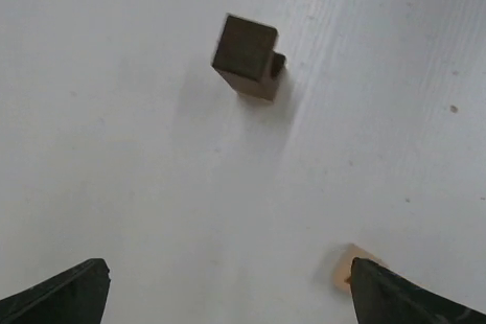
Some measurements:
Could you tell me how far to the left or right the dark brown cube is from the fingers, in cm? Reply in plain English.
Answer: Roughly 0.9 centimeters right.
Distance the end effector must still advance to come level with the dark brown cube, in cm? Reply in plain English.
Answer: 12.7 centimeters more.
